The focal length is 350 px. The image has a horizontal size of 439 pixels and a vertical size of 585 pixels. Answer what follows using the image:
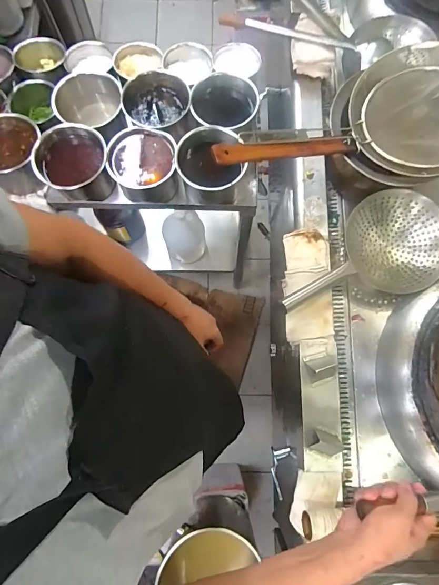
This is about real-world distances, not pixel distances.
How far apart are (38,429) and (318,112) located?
1.016 meters

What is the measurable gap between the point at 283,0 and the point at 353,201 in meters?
1.186

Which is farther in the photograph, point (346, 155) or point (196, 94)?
point (196, 94)

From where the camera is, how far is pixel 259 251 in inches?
68.65

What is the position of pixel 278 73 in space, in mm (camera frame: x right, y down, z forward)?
(195, -722, 1165)

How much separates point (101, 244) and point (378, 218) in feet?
2.176

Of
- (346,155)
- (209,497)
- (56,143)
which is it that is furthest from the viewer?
(209,497)

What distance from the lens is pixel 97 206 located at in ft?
2.798

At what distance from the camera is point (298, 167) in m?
0.842

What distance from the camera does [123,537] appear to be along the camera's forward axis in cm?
25.7

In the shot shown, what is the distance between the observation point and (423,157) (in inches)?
28.71

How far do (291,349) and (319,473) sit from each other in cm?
31.5

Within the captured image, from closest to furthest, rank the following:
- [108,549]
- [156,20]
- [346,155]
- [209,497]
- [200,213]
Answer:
[108,549] → [346,155] → [209,497] → [200,213] → [156,20]

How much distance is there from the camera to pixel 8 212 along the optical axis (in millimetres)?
309

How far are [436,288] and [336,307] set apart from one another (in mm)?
211

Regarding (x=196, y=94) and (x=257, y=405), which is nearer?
(x=196, y=94)

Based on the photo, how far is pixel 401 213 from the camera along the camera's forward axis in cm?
83.7

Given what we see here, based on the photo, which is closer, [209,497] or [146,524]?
[146,524]

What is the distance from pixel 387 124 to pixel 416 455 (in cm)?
73.5

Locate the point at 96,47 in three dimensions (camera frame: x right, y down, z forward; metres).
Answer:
(-0.320, -0.635, 0.917)

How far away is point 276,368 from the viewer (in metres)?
0.961

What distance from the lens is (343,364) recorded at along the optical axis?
2.686 feet

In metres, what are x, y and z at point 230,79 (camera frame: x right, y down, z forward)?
(0.026, -0.512, 0.848)
